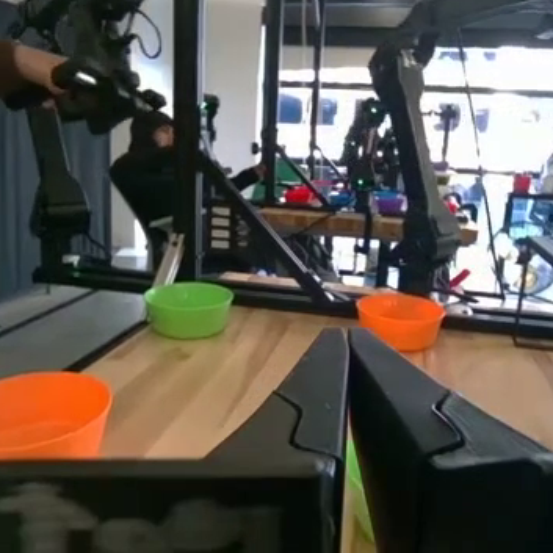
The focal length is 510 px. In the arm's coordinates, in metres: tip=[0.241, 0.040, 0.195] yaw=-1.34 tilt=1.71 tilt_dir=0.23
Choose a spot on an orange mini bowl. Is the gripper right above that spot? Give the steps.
Orange mini bowl: pixel (32, 417)
Going straight down, the gripper lands: below the image
Offset right in the image ≈ -0.244 m
Offset up in the image ≈ 0.290 m
Image right, in the arm's axes = (cos(yaw), sin(yaw)) = (cos(-1.34), sin(-1.34)) = (0.229, -0.973)
Image up, in the arm's axes = (-sin(yaw), cos(yaw)) = (0.973, 0.229)
Move = offset right × image right + offset up × image up = -0.244 × (0.229, -0.973) + 0.290 × (0.973, 0.229) = (0.226, 0.304) m
Goal = tip + move = (0.241, 0.040) + (0.226, 0.304) = (0.467, 0.344) m
Distance to move = √(0.226² + 0.304²) = 0.379 m
Lined up (within 0.02 m)? 0.379 ≥ 0.02, so no
